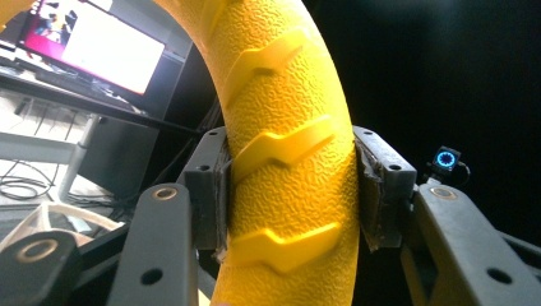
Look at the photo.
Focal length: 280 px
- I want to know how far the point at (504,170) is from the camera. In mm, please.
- The camera is 963 mm from the point at (504,170).
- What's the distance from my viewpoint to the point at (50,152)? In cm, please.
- Roughly 158.4 cm.
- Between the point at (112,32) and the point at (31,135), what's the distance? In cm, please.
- 73.0 cm
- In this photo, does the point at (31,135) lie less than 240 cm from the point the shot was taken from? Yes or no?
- yes
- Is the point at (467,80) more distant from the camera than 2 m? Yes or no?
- no
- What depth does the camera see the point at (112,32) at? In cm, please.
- The depth is 151.3 cm.
